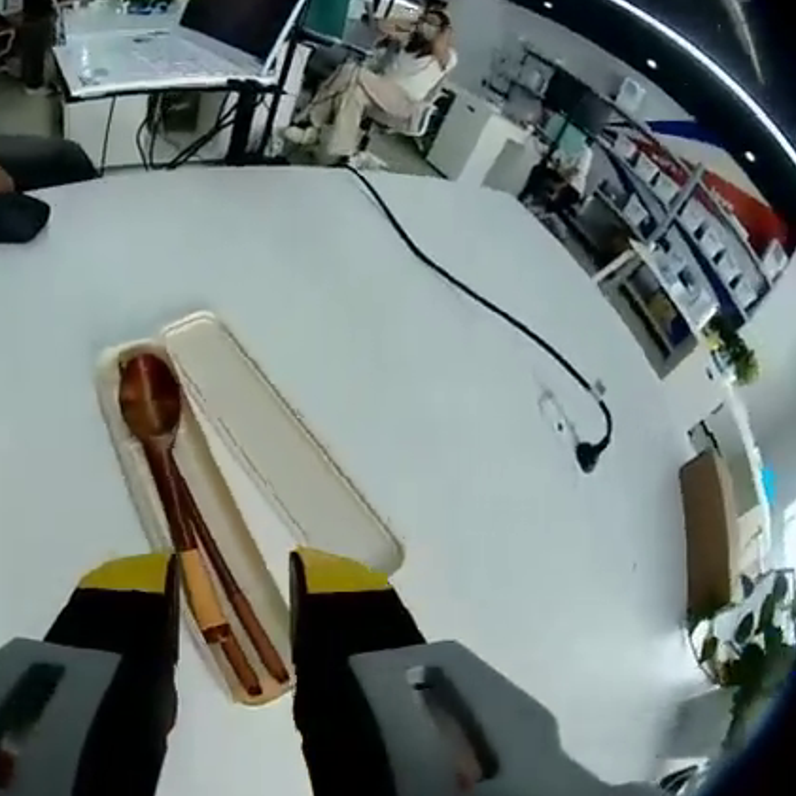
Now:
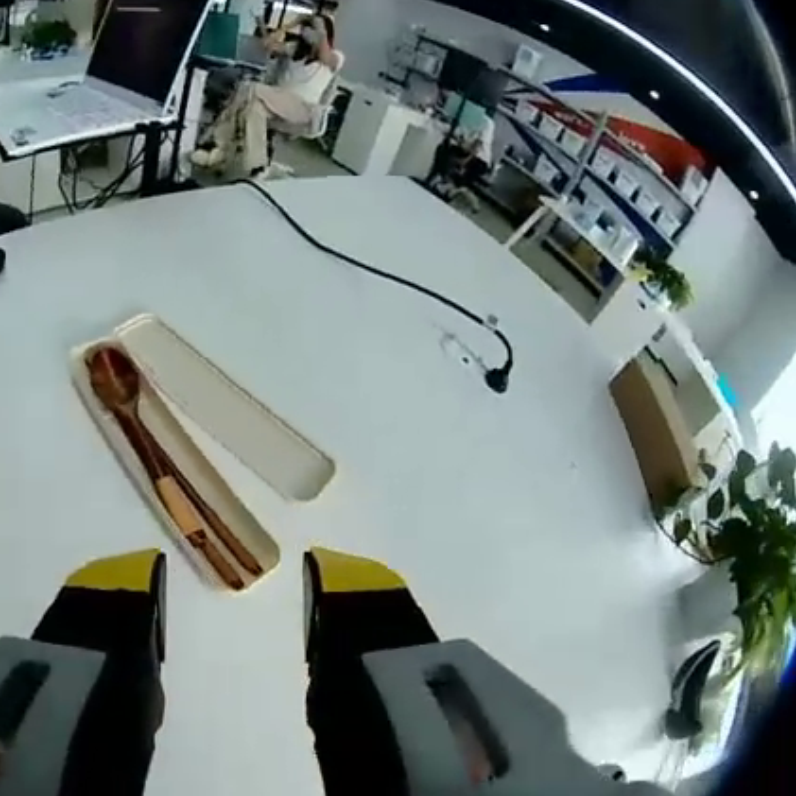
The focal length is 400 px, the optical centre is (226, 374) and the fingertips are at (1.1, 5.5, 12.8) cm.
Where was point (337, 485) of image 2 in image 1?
[402, 573]
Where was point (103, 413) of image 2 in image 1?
[127, 440]
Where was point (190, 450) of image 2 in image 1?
[226, 507]
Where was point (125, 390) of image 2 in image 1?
[160, 419]
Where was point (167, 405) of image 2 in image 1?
[208, 440]
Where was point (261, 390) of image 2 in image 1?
[332, 435]
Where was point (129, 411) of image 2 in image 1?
[161, 446]
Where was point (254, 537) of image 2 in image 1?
[283, 630]
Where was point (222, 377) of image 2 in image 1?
[286, 411]
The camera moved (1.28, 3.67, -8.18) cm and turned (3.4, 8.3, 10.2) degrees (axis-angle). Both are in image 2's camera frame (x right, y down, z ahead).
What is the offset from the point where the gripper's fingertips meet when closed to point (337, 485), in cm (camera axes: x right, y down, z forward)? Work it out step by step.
Same point in image 1: (402, 573)
Lens distortion: too large to triangulate
Depth: about 31.7 cm
Right of the camera: about 9.3 cm
Down from the camera: about 9.3 cm
Offset = (right, down, depth) - fingertips = (9.3, 9.3, 31.7) - (1.1, 5.5, 12.8) = (8.2, 3.8, 18.9) cm
Between the fingers? no
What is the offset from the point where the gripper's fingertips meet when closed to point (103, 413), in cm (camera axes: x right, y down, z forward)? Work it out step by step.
Same point in image 1: (127, 440)
Lens distortion: small
Corrected for the turn = (127, 440) rotated by (-3.4, -8.3, -10.2) degrees = (78, 491)
Disparity in y = 491 - 413 = 78 px
Pixels from centre = 491 - 374 = 117 px
Depth = (focal length * move down - pixels from centre * move ahead) / disparity = (400 * 3.67 - 117 * (-8.18)) / 78 = (1468 - (-957.06)) / 78 = 2425.06 / 78 = 31.1 cm
Right of the camera: about -10.0 cm
Down from the camera: about 3.1 cm
Offset = (right, down, depth) - fingertips = (-10.0, 3.1, 31.1) - (1.1, 5.5, 12.8) = (-11.1, -2.4, 18.3) cm
Between the fingers? no
